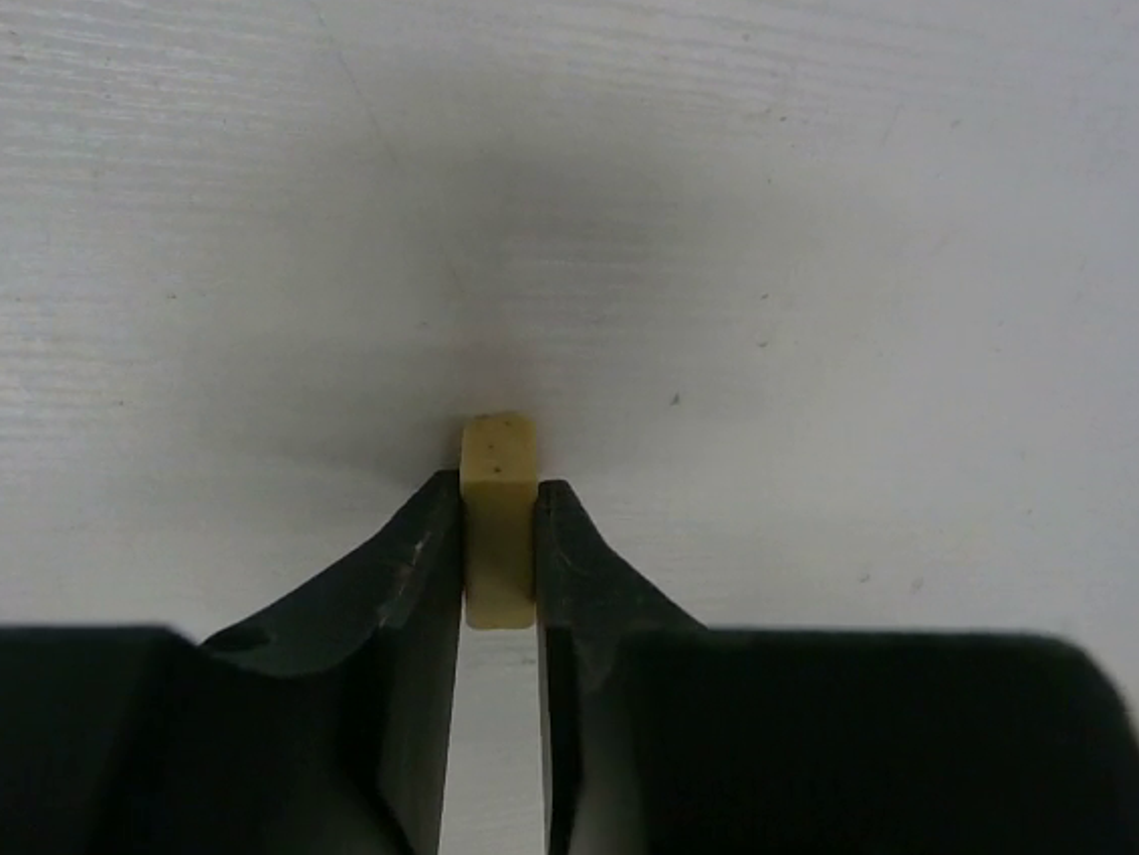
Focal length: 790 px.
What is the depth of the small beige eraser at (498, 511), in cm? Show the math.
Actual span ≈ 3.8 cm
Edges: (498, 414), (498, 628)
Span in pixels = 628 - 414 = 214 px
Distance = focal length · actual span / span in pixels = 790 · 3.8 / 214 = 14.0 cm
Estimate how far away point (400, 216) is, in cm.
12.4
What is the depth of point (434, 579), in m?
0.108
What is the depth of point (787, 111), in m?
0.131
